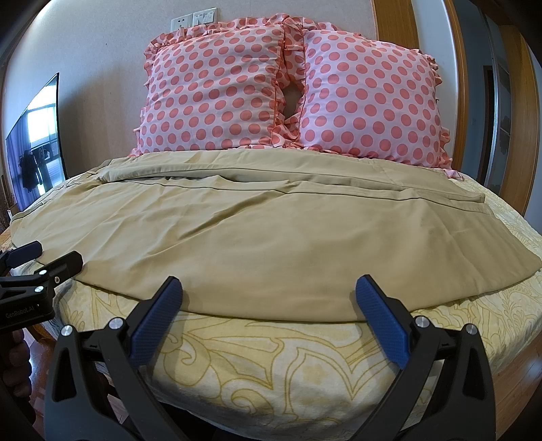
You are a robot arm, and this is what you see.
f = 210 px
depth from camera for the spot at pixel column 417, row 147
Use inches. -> Around 14.3 inches.
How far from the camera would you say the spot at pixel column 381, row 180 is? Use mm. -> Roughly 263 millimeters.
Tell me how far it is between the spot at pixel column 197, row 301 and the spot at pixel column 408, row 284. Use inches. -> approx 5.0 inches
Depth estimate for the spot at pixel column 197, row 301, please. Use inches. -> I'd estimate 4.1 inches.
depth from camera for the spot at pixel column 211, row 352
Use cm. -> Approximately 7.8 centimeters.
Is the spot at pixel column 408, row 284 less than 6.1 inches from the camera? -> Yes
